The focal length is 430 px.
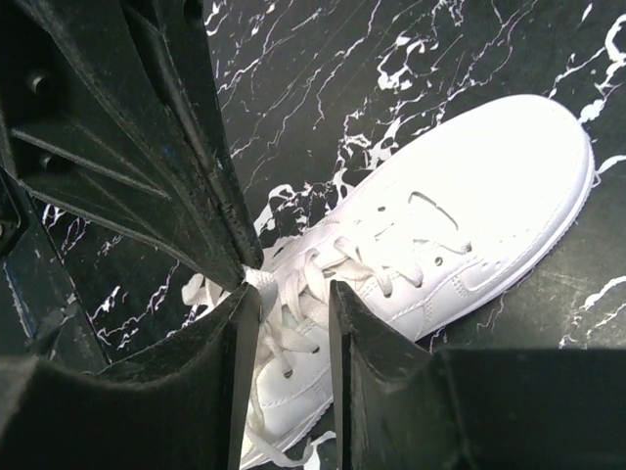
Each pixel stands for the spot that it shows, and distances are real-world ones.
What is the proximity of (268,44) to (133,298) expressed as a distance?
0.24m

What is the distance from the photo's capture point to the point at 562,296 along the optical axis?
0.22 meters

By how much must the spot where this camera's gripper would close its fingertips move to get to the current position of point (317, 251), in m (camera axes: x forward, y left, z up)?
(0.048, -0.010, 0.012)

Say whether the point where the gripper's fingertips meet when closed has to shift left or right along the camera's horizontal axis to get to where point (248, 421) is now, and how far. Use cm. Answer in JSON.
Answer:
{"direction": "left", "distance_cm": 1.9}

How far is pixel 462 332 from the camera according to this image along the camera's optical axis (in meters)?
0.24

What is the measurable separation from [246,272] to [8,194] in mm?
463

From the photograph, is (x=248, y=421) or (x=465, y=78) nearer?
(x=248, y=421)

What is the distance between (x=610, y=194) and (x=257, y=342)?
196mm

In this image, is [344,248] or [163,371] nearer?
[163,371]

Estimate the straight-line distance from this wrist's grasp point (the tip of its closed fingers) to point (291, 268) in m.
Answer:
0.04

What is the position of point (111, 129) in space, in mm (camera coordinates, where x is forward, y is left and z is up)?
(122, 58, 30)

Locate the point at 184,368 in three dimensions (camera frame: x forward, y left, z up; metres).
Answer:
(0.072, 0.022, -0.023)

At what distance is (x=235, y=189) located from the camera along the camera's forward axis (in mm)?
131

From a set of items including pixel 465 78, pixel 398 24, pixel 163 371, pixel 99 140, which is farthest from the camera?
pixel 398 24

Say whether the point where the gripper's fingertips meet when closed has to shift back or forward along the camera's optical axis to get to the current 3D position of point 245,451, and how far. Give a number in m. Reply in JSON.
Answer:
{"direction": "forward", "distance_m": 0.039}

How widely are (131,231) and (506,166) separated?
159 millimetres

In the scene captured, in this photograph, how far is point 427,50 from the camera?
28.2 cm

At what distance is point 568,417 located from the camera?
3.0 centimetres

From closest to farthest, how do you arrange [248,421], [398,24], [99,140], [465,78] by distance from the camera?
1. [99,140]
2. [248,421]
3. [465,78]
4. [398,24]

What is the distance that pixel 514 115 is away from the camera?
0.20 metres

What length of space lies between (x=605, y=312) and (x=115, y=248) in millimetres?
367

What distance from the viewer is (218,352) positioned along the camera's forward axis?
0.10 meters

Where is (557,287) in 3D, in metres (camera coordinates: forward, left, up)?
(0.223, -0.130, -0.028)

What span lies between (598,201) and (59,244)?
448 millimetres

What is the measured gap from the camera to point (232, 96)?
351 mm

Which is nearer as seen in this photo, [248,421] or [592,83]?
[248,421]

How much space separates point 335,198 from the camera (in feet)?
0.95
